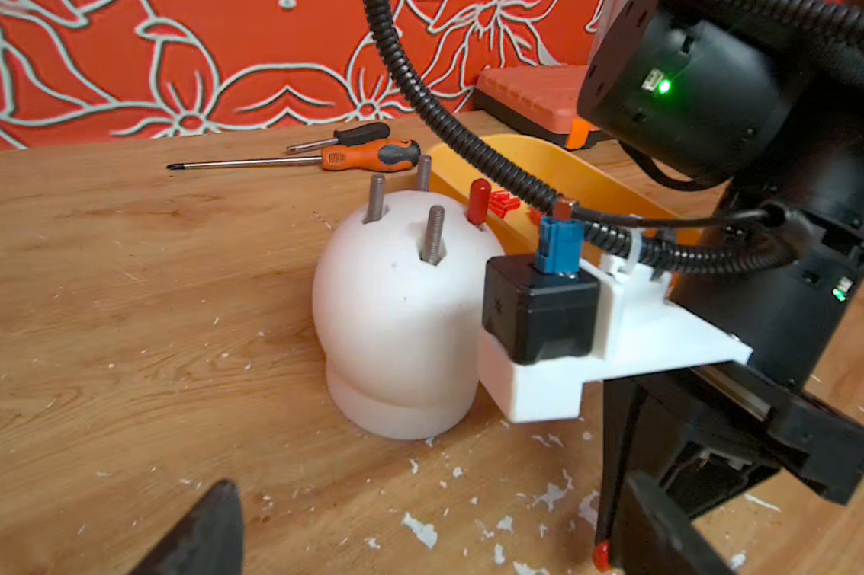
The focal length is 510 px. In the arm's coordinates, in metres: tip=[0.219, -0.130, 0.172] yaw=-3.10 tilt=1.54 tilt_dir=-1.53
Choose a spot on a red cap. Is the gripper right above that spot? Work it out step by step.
Red cap: pixel (476, 200)
Going straight down, the gripper lands: below the picture
Gap right in the picture ≈ 0.031 m
Gap up in the picture ≈ 0.186 m
Picture right, in the arm's axes = (cos(yaw), sin(yaw)) = (cos(-3.10), sin(-3.10)) = (-0.999, -0.042)
Picture up, in the arm's axes = (-sin(yaw), cos(yaw)) = (0.042, -0.999)
Move = gap right × picture right + gap up × picture up = 0.031 × (-0.999, -0.042) + 0.186 × (0.042, -0.999) = (-0.023, -0.187) m
Goal = tip + move = (0.219, -0.130) + (-0.023, -0.187) = (0.196, -0.317) m
Length of the move = √((-0.023)² + (-0.187)²) = 0.188 m
Lined up (within 0.02 m)? 0.188 ≥ 0.02, so no
